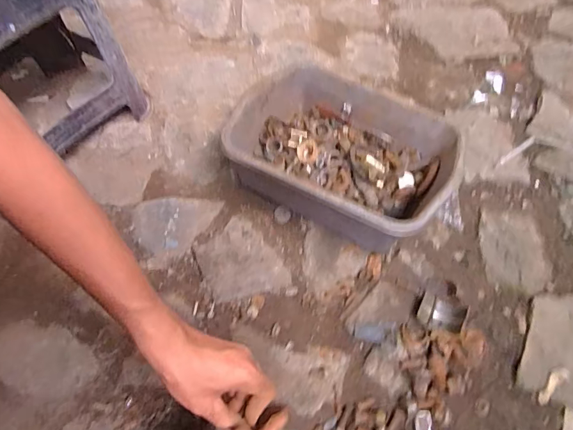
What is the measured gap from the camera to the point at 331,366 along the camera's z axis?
0.535 m

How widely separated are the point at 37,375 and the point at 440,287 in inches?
23.30

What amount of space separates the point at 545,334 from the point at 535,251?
14.2cm

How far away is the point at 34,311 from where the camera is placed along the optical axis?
55.9 centimetres

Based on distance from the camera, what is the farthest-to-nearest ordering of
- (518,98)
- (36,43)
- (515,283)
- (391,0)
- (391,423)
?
1. (391,0)
2. (518,98)
3. (36,43)
4. (515,283)
5. (391,423)

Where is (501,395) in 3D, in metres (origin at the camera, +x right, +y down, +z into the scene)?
(0.296, 0.248, 0.536)

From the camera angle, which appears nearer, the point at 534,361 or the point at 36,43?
the point at 534,361

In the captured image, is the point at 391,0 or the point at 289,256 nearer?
the point at 289,256

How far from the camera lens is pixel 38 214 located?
0.277 m

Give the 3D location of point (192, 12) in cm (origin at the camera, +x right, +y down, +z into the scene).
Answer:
(-22.7, -48.6, 93.5)

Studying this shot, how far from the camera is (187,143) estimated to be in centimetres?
70.7

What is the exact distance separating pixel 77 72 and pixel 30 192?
2.161 feet

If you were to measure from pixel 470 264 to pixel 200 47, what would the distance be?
27.89 inches

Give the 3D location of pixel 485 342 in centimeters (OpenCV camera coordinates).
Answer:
(28.4, 18.2, 55.5)

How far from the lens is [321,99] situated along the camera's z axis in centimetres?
69.3

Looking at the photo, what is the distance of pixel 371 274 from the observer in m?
0.614

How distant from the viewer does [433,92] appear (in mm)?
835

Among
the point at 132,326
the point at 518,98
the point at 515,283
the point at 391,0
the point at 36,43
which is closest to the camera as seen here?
the point at 132,326

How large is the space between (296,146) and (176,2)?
570mm

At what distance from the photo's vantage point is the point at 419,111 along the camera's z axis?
65.7 centimetres

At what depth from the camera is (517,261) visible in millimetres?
632

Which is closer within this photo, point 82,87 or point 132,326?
point 132,326

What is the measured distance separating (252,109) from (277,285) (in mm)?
283
